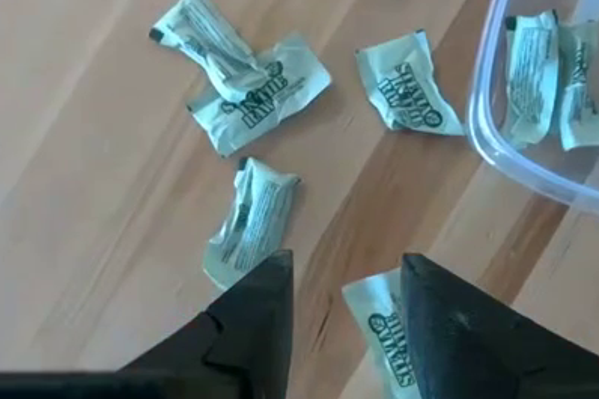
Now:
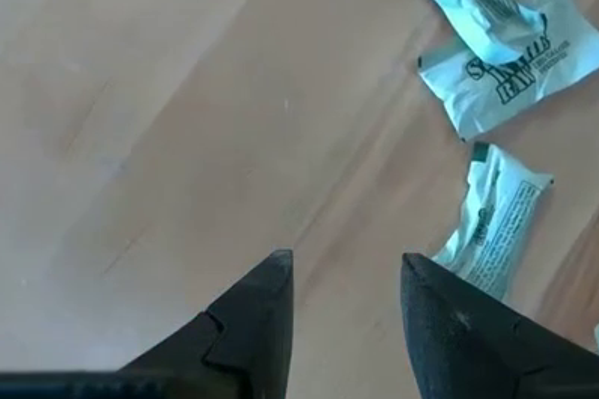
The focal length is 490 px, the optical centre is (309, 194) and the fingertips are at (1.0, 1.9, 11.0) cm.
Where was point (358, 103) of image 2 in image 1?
[154, 140]
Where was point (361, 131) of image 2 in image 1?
[158, 159]
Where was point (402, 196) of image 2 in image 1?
[189, 200]
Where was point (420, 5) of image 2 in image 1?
[192, 68]
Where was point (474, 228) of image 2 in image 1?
[237, 218]
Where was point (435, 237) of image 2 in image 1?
[215, 227]
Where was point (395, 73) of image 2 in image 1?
[178, 116]
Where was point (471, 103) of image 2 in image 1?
[223, 130]
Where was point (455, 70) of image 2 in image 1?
[214, 109]
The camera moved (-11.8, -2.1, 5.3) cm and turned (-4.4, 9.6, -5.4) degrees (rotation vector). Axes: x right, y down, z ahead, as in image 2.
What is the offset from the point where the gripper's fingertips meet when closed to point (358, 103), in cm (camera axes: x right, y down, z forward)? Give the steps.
In image 1: (154, 140)
Lens distortion: small
With the camera's turn undone = (154, 140) rotated by (4.4, -9.6, 5.4) degrees = (63, 76)
Shift in x = 63 - 358 = -295 px
Pixels from centre = 63 - 309 = -246 px
Depth = (focal length * move right - pixels from centre * move ahead) / shift = (490 * (-11.8) - (-246) * 5.3) / (-295) = (-5782 - (-1303.8)) / (-295) = -4478.2 / (-295) = 15.2 cm
Right of the camera = (x - centre x) * depth / focal length = (358 - 309) * 15.2 / 490 = 1.5 cm
Down from the camera = (y - centre y) * depth / focal length = (103 - 194) * 15.2 / 490 = -2.8 cm
Offset = (right, down, depth) - fingertips = (1.5, -2.8, 15.2) - (1.0, 1.9, 11.0) = (0.5, -4.7, 4.2) cm
Would the fingertips close on that exact spot? no
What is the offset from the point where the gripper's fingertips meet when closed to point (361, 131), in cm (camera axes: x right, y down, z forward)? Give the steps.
In image 1: (158, 159)
Lens distortion: small
With the camera's turn undone = (158, 159) rotated by (4.4, -9.6, 5.4) degrees = (67, 98)
Shift in x = 67 - 361 = -294 px
Pixels from centre = 67 - 309 = -242 px
Depth = (focal length * move right - pixels from centre * move ahead) / shift = (490 * (-11.8) - (-242) * 5.3) / (-294) = (-5782 - (-1282.6)) / (-294) = -4499.4 / (-294) = 15.3 cm
Right of the camera = (x - centre x) * depth / focal length = (361 - 309) * 15.3 / 490 = 1.6 cm
Down from the camera = (y - centre y) * depth / focal length = (131 - 194) * 15.3 / 490 = -2.0 cm
Offset = (right, down, depth) - fingertips = (1.6, -2.0, 15.3) - (1.0, 1.9, 11.0) = (0.6, -3.9, 4.3) cm
Would the fingertips close on that exact spot? no
